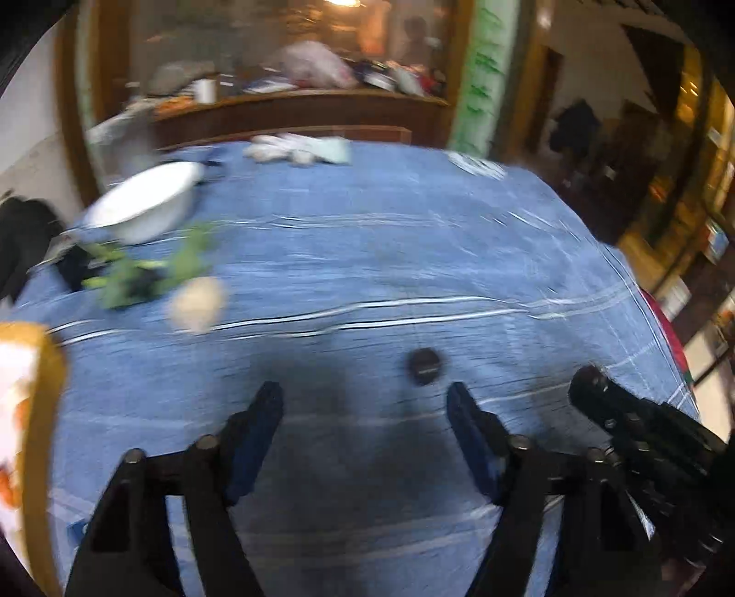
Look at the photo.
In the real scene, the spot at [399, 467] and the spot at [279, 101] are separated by 81 cm, point to point.
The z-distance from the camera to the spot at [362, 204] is 31 cm.
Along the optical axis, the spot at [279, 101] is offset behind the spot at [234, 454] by 51 cm.
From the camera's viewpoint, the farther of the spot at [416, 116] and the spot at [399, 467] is the spot at [416, 116].
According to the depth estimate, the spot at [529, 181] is 44 cm from the camera.
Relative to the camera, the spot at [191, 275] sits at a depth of 21 cm.
